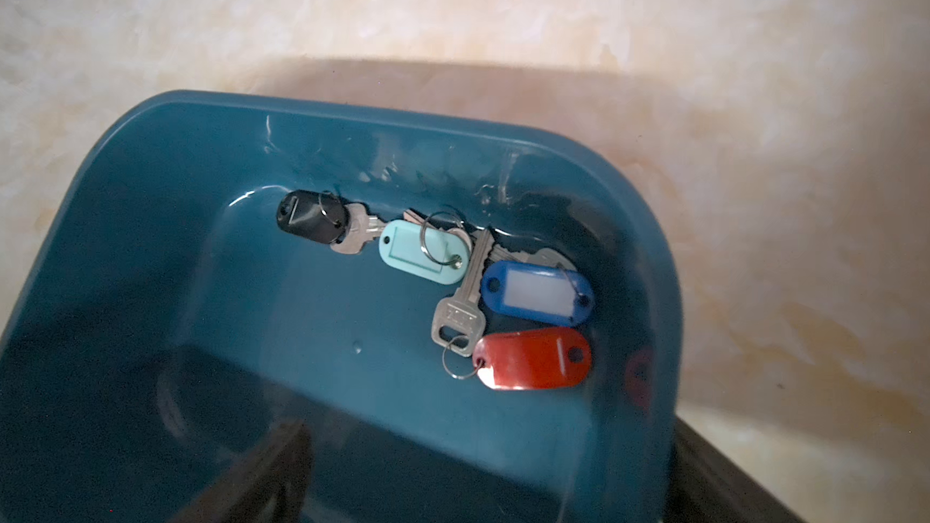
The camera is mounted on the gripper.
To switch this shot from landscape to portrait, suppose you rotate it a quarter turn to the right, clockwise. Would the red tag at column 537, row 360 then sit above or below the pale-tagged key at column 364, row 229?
below
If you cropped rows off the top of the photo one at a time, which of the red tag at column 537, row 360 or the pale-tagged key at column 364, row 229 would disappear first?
the pale-tagged key
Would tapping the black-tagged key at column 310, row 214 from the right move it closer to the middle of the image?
no
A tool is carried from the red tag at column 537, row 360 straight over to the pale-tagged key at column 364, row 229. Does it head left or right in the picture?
left
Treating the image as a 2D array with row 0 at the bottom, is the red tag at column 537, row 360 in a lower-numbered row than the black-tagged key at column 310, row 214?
yes
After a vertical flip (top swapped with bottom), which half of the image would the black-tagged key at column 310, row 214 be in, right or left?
left
